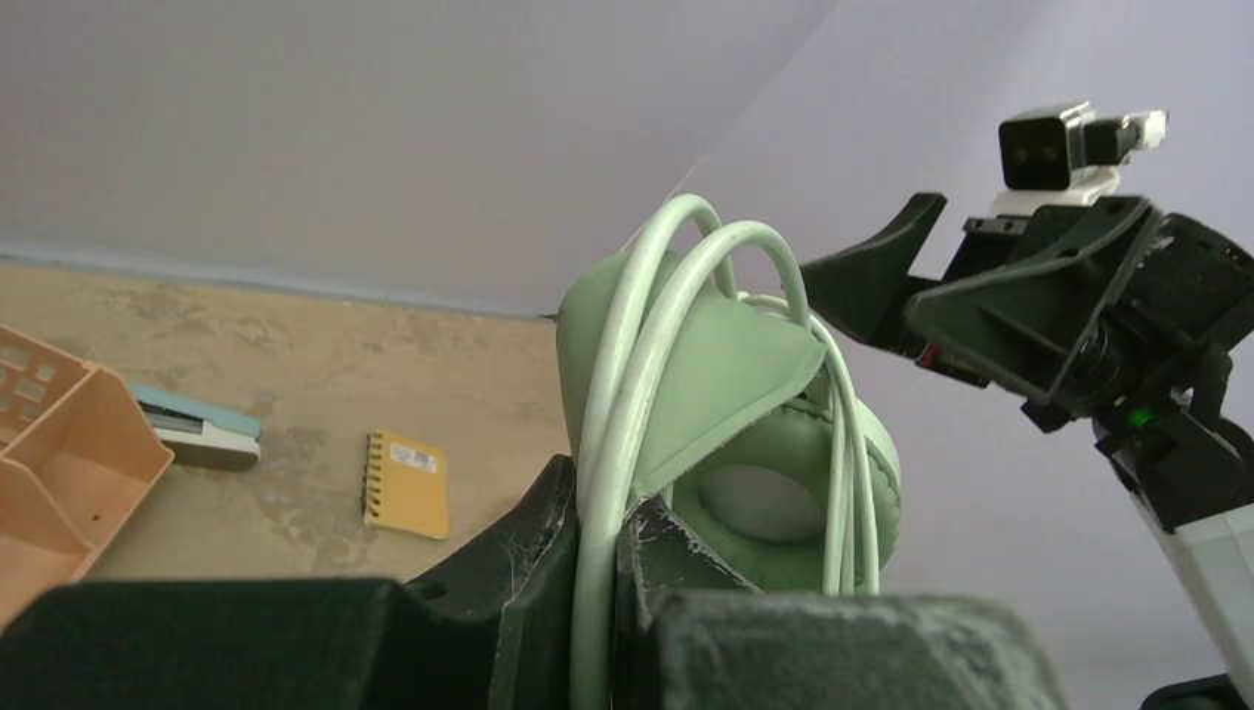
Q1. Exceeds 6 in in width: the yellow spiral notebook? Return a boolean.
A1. false

